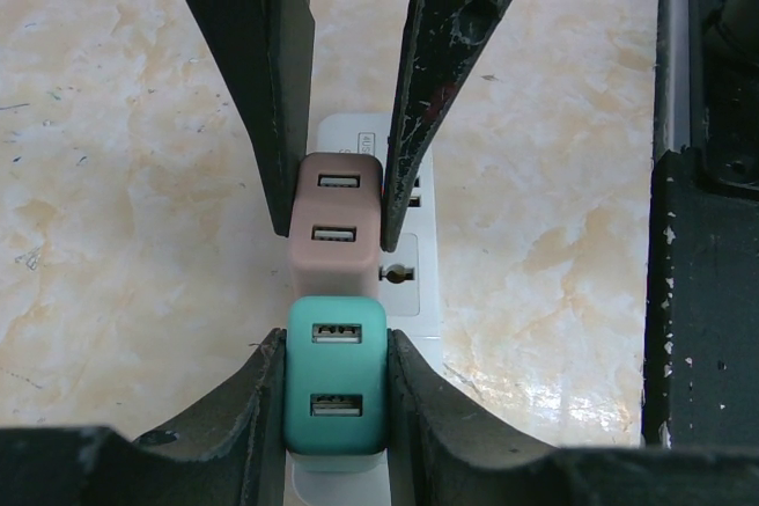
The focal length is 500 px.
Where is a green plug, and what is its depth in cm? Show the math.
Pixel: (333, 400)
Endpoints: (334, 456), (336, 297)
Apparent size = √((336 − 334)² + (456 − 297)²) = 159 px
True size ≈ 3.8 cm
Depth = focal length × true size ÷ apparent size = 500 × 3.8 ÷ 159 = 11.9 cm
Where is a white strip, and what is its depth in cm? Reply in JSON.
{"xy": [413, 295], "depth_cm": 20.1}
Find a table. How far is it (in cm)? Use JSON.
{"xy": [71, 255], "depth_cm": 22.6}
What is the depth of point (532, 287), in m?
0.213
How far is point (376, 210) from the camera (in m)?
0.141
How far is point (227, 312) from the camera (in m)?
0.212
